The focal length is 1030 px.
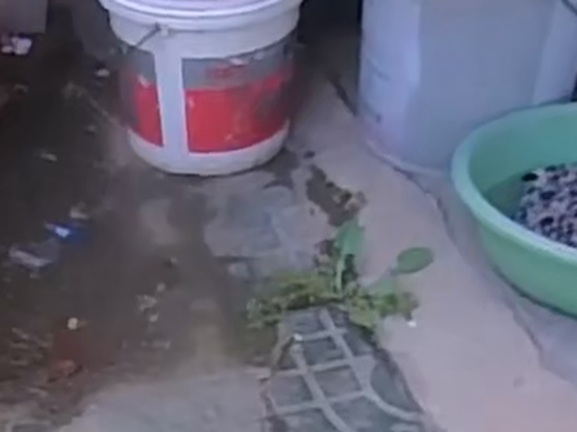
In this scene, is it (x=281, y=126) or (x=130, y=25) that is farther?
(x=281, y=126)

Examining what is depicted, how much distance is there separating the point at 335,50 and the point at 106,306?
527mm

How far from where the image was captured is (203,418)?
0.967m

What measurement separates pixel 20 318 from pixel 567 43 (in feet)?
2.250

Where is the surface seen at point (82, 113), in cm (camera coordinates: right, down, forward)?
(-28.2, -14.1, 140.7)

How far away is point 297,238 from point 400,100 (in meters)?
0.199

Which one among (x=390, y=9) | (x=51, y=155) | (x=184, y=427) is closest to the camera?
(x=184, y=427)

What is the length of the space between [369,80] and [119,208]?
34.4 centimetres

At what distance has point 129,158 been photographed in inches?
53.12

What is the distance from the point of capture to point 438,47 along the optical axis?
120.0 centimetres

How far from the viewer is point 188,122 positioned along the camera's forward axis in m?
1.251

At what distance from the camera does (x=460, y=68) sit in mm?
1215

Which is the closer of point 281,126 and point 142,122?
point 142,122

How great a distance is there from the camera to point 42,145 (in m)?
1.353

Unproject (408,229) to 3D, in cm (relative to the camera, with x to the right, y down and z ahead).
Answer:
(13.2, 1.6, 116.7)

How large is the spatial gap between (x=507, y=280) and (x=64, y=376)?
474 mm

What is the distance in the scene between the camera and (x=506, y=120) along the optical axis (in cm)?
123.5

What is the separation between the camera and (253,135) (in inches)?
50.09

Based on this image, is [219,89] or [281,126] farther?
[281,126]

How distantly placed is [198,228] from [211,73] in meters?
0.184

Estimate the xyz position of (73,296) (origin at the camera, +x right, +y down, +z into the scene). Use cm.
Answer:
(-24.1, 8.9, 113.7)

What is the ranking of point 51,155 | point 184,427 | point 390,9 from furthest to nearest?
point 51,155
point 390,9
point 184,427

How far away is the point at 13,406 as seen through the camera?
960 millimetres
